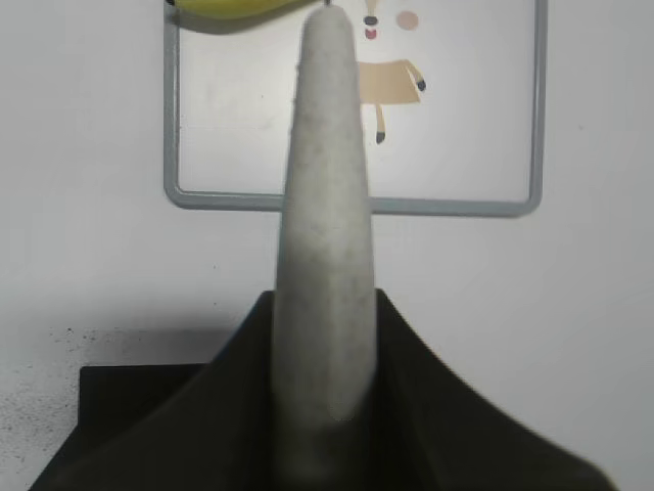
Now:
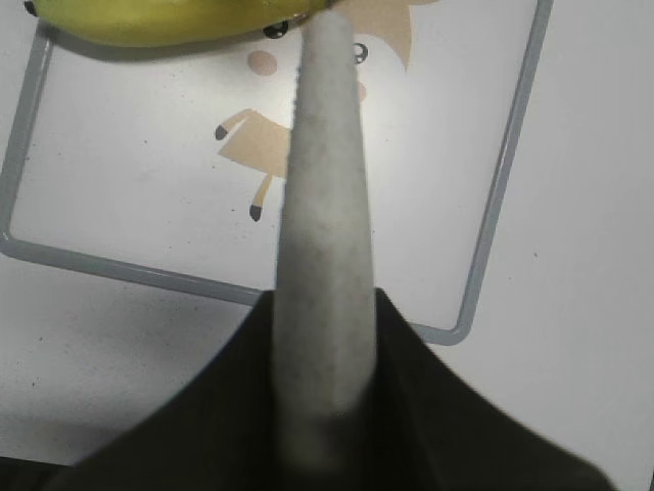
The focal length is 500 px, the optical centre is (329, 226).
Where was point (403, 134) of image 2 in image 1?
[460, 49]
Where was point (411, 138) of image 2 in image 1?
[467, 51]
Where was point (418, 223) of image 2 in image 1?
[485, 120]
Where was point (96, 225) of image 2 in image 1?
[240, 167]
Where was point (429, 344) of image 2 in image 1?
[510, 217]
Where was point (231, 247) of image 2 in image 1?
hidden
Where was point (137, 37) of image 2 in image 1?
[250, 9]
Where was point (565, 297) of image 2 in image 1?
[613, 159]
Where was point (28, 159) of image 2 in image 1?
[180, 125]
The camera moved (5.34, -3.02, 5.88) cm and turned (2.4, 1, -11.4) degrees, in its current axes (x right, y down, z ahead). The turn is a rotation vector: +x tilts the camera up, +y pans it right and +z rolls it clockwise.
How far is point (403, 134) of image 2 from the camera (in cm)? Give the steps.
Match in image 1: (460, 49)
Lens distortion: small
With the camera's turn undone = (460, 49) rotated by (-2.4, -1, 11.4) degrees = (479, 101)
Parallax in x = 479 - 403 = 76 px
Pixels from centre = 479 - 329 = 150 px
Depth = (focal length * move right - pixels from centre * move ahead) / parallax = (500 * 5.34 - 150 * 5.88) / 76 = (2670 - 882) / 76 = 1788 / 76 = 23.5 cm
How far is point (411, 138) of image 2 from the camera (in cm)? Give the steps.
Match in image 1: (467, 51)
Lens distortion: small
With the camera's turn undone = (467, 51) rotated by (-2.4, -1, 11.4) degrees = (485, 104)
Parallax in x = 485 - 411 = 74 px
Pixels from centre = 485 - 329 = 156 px
Depth = (focal length * move right - pixels from centre * move ahead) / parallax = (500 * 5.34 - 156 * 5.88) / 74 = (2670 - 917.28) / 74 = 1752.72 / 74 = 23.7 cm
